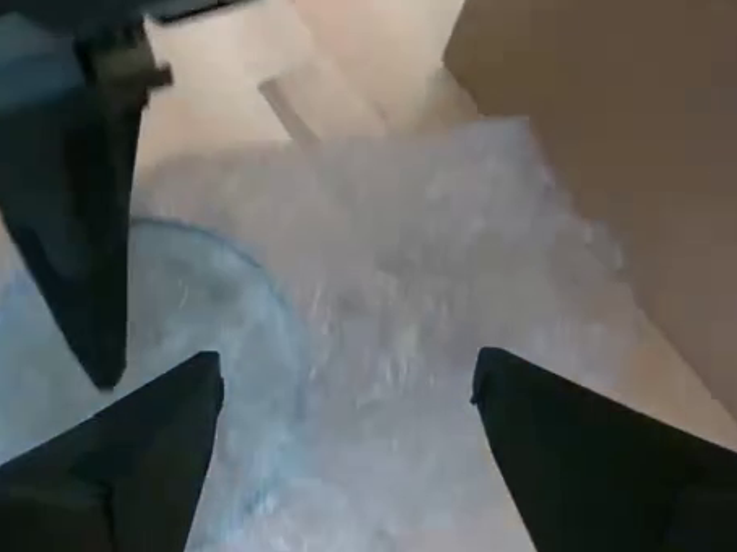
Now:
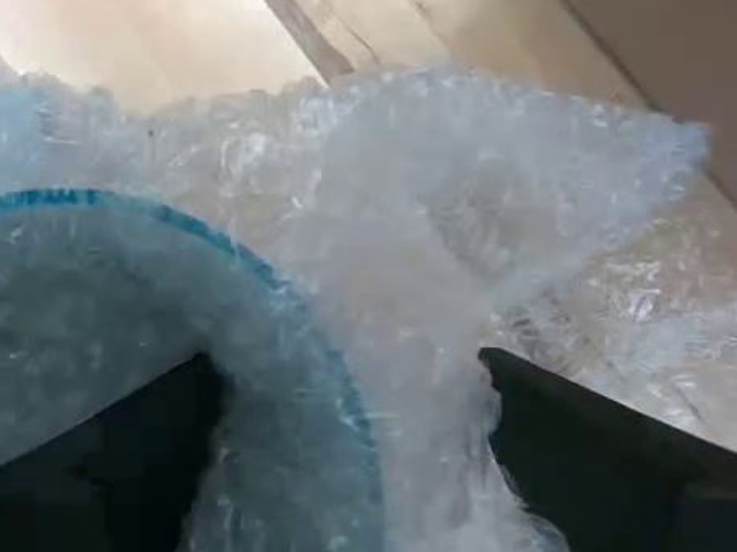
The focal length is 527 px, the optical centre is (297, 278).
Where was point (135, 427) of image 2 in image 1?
on the gripper
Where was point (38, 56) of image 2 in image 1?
hidden
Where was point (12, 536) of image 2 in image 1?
on the gripper
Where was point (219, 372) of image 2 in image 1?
moved
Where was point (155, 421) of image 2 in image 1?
on the gripper
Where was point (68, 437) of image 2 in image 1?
on the gripper
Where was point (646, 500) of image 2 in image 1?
on the gripper
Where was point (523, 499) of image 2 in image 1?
on the gripper
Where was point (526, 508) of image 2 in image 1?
on the gripper
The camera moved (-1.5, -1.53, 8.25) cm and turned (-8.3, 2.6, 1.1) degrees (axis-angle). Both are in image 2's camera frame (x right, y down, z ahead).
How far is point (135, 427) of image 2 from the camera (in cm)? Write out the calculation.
Same point in image 1: it moves with the camera, so can't triangulate
Estimated depth ≈ 7.0 cm
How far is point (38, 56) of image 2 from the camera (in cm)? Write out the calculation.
Same point in image 1: hidden, so can't triangulate
Estimated depth ≈ 16.8 cm
